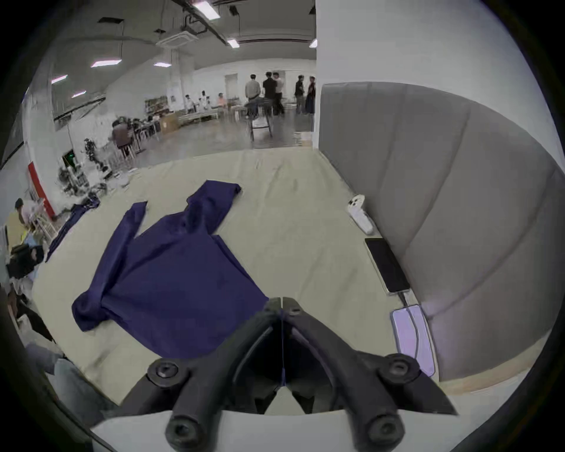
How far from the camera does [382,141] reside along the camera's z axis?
30.5 cm

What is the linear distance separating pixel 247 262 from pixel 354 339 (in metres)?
0.26

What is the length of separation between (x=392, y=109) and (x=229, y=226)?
0.48m

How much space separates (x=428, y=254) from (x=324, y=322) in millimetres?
227

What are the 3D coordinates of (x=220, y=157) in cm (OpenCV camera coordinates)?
(-32.4, -36.0, 78.6)

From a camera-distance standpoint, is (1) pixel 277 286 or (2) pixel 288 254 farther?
(2) pixel 288 254

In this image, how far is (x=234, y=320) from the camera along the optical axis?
254 millimetres

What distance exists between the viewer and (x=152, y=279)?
286mm

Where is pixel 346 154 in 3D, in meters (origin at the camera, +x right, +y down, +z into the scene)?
(0.204, -0.230, 0.478)

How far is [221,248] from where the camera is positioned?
1.204 feet

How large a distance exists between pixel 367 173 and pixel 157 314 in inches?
22.90

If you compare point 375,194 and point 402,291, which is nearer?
point 402,291

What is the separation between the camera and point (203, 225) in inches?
16.05

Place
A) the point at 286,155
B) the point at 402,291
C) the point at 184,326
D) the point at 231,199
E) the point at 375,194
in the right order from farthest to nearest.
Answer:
the point at 286,155 → the point at 231,199 → the point at 375,194 → the point at 402,291 → the point at 184,326

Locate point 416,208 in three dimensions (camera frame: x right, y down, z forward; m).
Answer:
(0.252, -0.035, 0.248)

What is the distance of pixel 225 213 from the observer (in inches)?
18.12

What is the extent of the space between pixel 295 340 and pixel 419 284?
0.32m

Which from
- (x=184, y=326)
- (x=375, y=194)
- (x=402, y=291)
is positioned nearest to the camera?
(x=184, y=326)

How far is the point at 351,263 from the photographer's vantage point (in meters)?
0.35

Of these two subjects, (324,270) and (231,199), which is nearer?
(324,270)

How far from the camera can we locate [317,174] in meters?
0.66

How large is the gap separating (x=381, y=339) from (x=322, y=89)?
873 millimetres

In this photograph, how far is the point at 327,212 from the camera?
1.572ft
